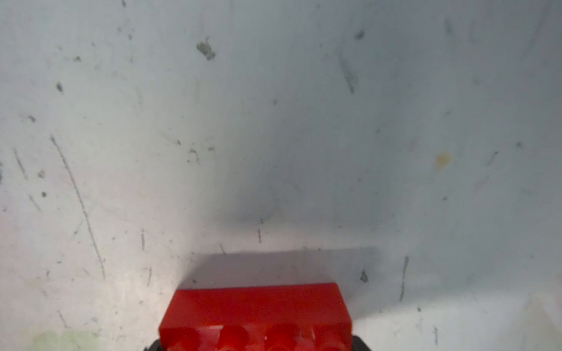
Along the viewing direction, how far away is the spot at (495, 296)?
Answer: 0.107 meters
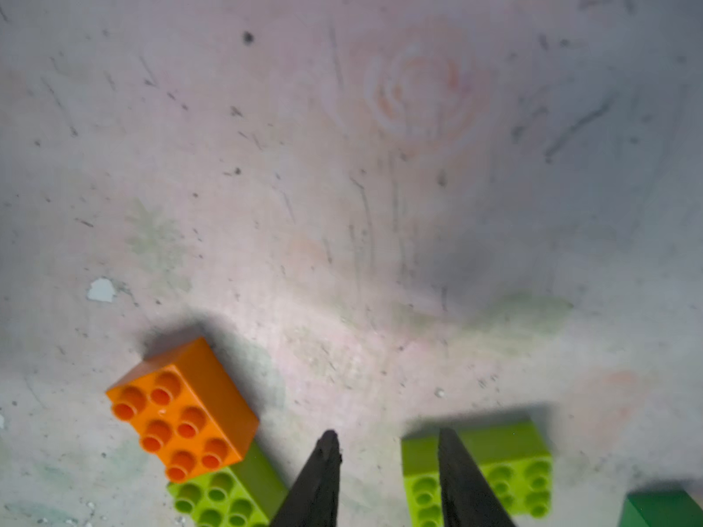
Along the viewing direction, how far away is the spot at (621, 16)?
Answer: 0.087 meters
